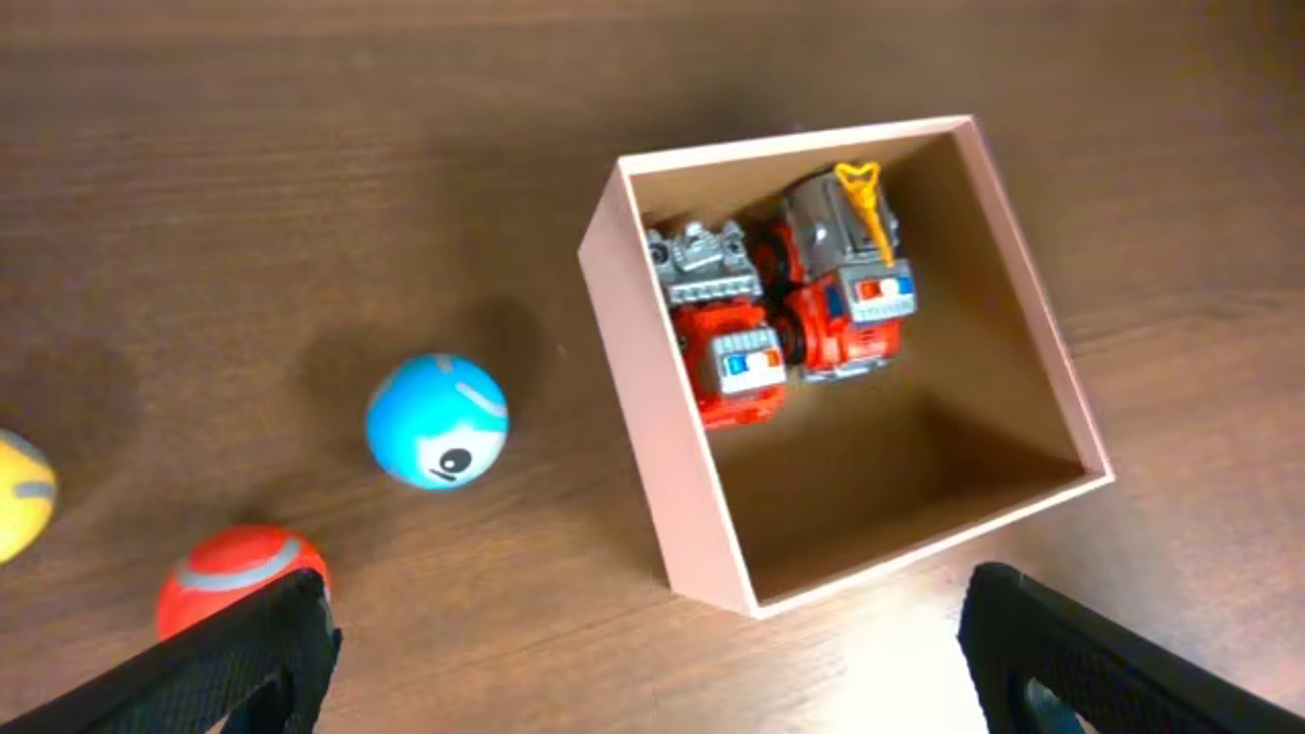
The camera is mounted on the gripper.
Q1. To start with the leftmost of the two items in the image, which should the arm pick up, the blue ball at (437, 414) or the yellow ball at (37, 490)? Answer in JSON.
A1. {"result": "the yellow ball"}

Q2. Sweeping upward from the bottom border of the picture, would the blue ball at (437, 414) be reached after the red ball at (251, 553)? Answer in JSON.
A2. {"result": "yes"}

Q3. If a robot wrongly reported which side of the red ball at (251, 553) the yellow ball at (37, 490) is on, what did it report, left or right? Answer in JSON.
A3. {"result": "right"}

